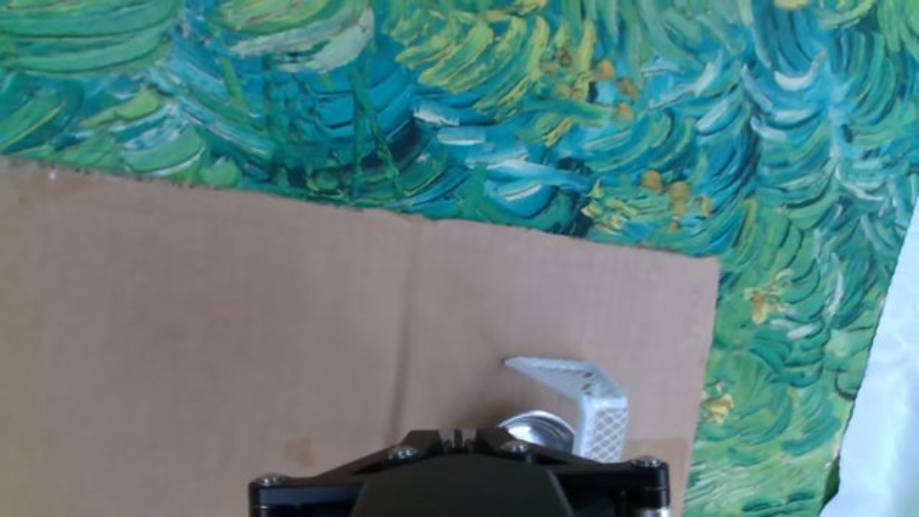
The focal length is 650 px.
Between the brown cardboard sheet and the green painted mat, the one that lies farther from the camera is the green painted mat.
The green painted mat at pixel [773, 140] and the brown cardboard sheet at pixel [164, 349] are 359 millimetres apart.
